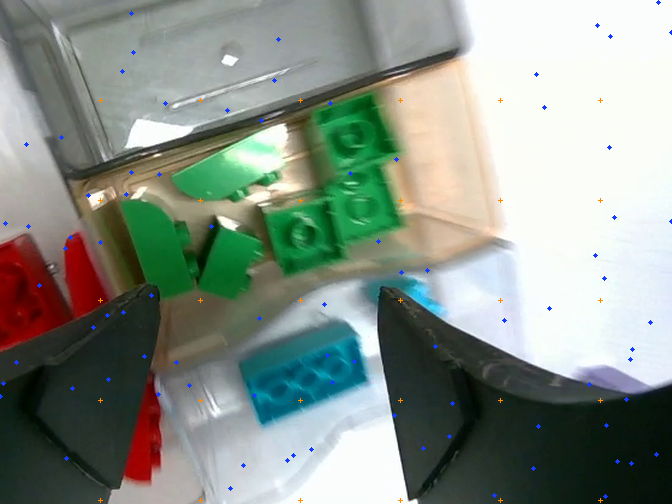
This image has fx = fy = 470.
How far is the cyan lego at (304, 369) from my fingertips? 11.0 cm in a straight line.
